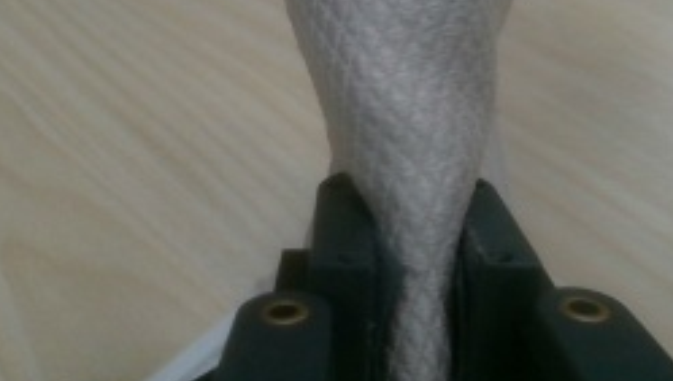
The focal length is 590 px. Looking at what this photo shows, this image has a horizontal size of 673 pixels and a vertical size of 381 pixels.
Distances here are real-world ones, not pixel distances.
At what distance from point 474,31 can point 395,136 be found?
1.9 centimetres

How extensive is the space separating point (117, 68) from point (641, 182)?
0.585 ft

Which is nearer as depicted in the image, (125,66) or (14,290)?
(14,290)

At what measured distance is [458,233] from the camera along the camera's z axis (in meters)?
0.084

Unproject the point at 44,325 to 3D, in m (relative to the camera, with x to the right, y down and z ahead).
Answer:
(-0.077, 0.036, 0.157)

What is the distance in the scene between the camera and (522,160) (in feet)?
0.575

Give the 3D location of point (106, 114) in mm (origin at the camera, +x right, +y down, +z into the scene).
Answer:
(-78, -26, 200)

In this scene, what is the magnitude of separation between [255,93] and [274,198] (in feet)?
0.146

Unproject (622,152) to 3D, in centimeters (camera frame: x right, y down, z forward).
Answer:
(8.6, -1.1, 17.4)

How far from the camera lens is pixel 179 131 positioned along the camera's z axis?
0.632 feet

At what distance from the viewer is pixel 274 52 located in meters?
0.211

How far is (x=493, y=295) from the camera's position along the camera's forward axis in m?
0.074

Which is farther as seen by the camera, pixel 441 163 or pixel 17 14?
pixel 17 14

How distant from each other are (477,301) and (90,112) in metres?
0.167

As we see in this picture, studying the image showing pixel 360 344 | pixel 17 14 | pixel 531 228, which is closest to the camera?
pixel 360 344

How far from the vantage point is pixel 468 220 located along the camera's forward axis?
0.276 feet

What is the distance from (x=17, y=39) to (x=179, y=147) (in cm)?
9.4

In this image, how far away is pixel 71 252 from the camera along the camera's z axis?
0.556 ft

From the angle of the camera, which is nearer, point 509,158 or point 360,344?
point 360,344

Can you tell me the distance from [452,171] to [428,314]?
0.066 ft

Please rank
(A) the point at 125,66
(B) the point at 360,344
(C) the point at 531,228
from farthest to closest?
(A) the point at 125,66, (C) the point at 531,228, (B) the point at 360,344

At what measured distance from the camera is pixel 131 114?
0.652ft

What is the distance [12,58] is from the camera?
0.723 ft
